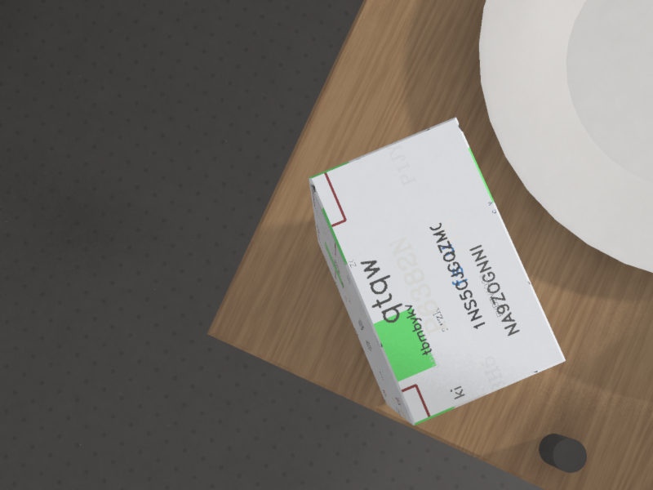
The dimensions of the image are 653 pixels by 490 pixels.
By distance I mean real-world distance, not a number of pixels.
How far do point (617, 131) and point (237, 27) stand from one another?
0.910 m

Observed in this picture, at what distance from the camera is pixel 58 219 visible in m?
1.272

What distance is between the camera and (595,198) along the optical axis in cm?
46.6

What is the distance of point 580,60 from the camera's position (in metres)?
0.485

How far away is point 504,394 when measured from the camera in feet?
1.530

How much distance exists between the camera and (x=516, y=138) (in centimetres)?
46.4

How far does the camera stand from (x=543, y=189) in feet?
1.505

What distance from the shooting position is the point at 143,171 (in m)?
1.280

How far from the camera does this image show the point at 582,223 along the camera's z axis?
0.457 m

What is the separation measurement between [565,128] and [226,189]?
0.842 meters

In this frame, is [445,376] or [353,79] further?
[353,79]

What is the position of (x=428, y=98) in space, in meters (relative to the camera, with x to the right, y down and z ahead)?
(0.055, -0.079, 0.487)

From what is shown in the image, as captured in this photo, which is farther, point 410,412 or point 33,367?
point 33,367

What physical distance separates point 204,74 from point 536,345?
106.1 cm

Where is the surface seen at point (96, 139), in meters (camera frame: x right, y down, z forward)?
(-0.327, -0.151, 1.287)

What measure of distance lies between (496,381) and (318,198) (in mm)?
86
